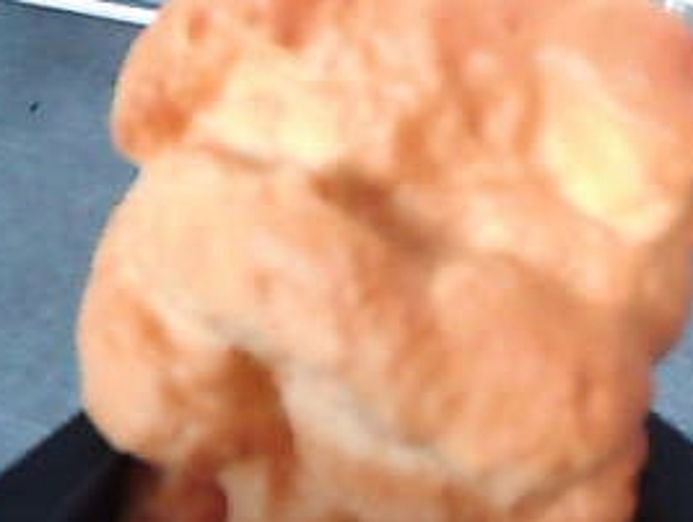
From where the picture was taken, the golden-brown bread near (406,279) is about 8.2 centimeters away.
The surface at (367,492) lies at roughly 8.3 centimeters from the camera.
Looking through the camera, the surface at (510,190) is about 8.5 centimeters away.
From the lens, the surface at (232,115) is about 8.7 centimeters away.
The 3D distance between the surface at (97,336) and the golden-brown bread near (406,279) comes to 2.4 centimeters.
Measured in 3D, the distance from the surface at (291,520) to the surface at (185,481) is 0.9 centimeters.
The distance from the camera to the surface at (489,172) is 8.5 centimeters.
Between the surface at (367,492) and the surface at (510,190), the distance is 2.3 centimeters.
